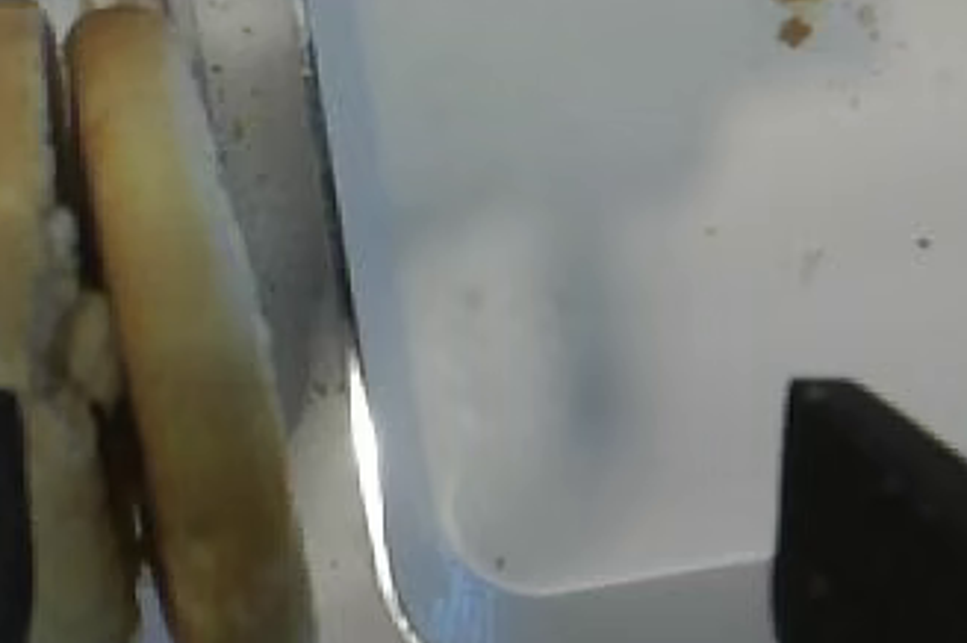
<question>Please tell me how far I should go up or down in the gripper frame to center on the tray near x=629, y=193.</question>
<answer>2.5 cm down</answer>
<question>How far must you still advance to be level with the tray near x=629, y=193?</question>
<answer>12.2 cm</answer>
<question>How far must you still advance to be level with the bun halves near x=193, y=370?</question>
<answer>3.0 cm</answer>
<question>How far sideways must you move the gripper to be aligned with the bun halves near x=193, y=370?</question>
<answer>2.2 cm left</answer>
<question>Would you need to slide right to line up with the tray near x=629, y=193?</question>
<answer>yes</answer>
